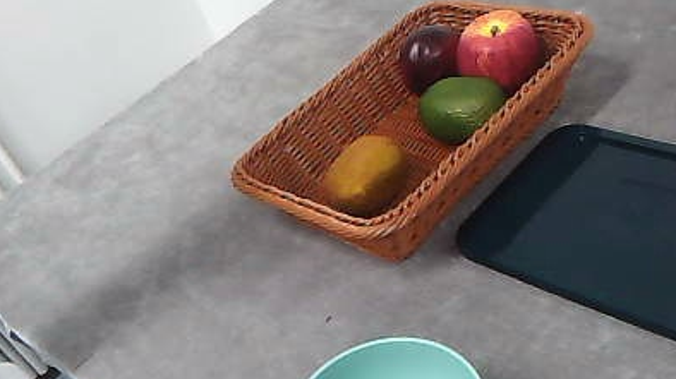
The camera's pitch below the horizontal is 36 degrees.
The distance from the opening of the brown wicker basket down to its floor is 5.4 centimetres.
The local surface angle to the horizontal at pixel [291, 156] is 72 degrees.
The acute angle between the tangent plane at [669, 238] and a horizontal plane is 1 degree.
